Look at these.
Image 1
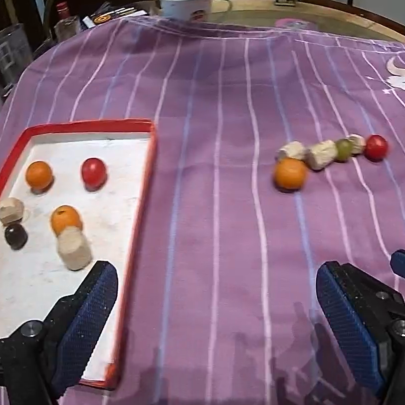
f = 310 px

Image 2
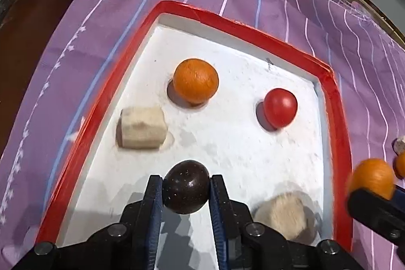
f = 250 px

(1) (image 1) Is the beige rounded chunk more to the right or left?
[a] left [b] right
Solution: a
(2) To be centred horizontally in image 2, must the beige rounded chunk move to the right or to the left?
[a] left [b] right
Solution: a
